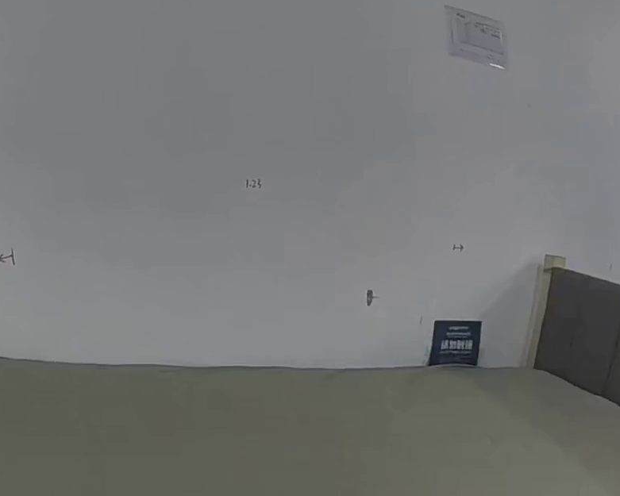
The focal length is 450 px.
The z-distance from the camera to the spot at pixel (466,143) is 1.28 m.
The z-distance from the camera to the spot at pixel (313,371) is 1.12 m.
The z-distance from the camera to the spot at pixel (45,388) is 0.81 m.
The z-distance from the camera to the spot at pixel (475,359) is 1.36 m.
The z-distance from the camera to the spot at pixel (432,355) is 1.32 m.
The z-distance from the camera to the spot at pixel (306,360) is 1.21 m.
